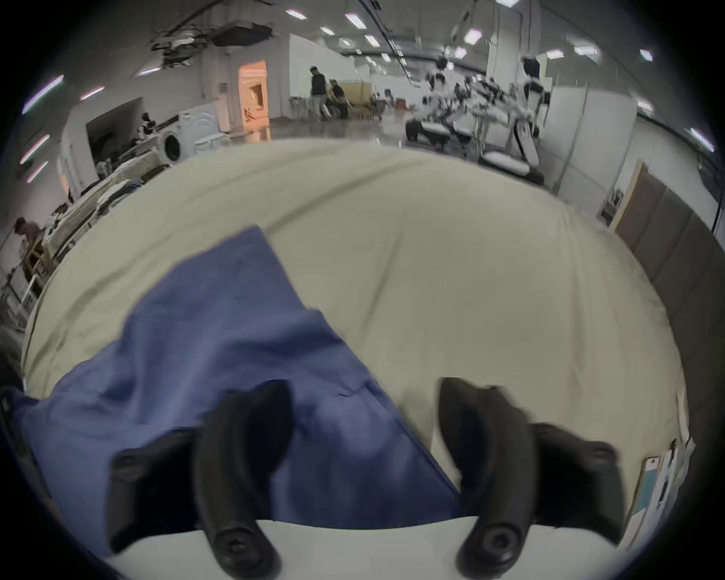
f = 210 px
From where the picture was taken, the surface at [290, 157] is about 0.46 meters away.
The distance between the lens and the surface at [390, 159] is 0.46 meters.
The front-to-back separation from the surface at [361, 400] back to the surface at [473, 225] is 0.15 meters.
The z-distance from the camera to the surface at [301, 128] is 4.00 meters.
